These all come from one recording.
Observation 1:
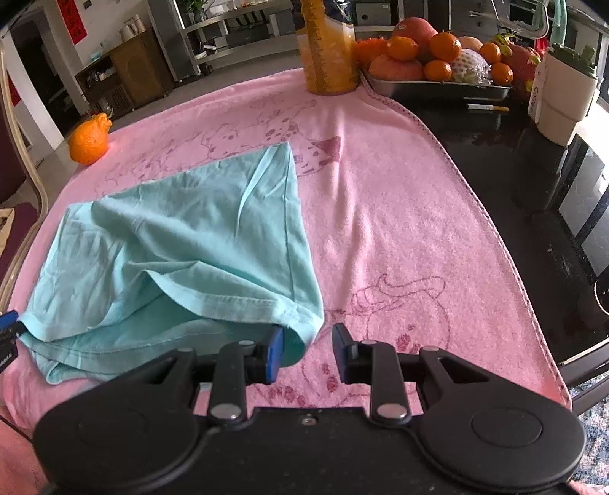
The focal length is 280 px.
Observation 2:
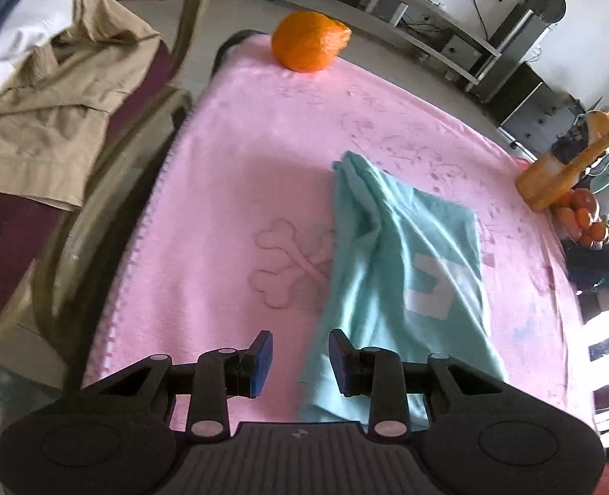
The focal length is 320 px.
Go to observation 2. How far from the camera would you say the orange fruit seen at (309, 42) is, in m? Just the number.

0.345

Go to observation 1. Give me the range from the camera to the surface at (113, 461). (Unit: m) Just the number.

0.034

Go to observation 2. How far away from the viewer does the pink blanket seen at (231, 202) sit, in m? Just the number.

0.245

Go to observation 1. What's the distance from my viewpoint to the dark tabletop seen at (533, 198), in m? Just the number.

0.222

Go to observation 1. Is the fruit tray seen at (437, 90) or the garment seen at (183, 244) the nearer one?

garment

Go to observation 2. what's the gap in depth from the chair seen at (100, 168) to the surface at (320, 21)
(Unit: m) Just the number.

0.148

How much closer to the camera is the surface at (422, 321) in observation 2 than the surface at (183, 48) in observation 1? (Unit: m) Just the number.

1.296

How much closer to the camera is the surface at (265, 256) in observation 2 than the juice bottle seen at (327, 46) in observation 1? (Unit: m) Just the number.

0.085

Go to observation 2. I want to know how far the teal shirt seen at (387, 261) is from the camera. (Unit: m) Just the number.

0.241

